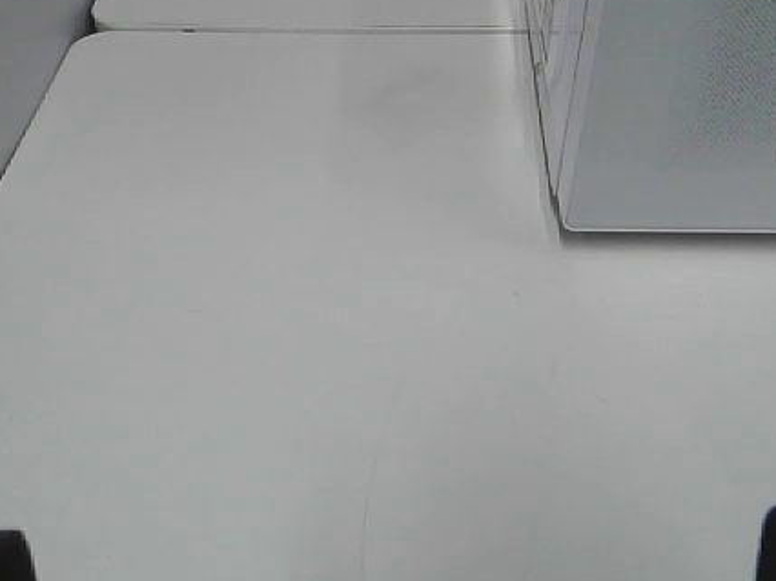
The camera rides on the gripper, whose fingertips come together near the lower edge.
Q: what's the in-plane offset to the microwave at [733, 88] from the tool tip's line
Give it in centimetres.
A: Move 17.8cm right and 3.0cm up.
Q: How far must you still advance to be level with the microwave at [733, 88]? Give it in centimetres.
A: 36.5cm more.
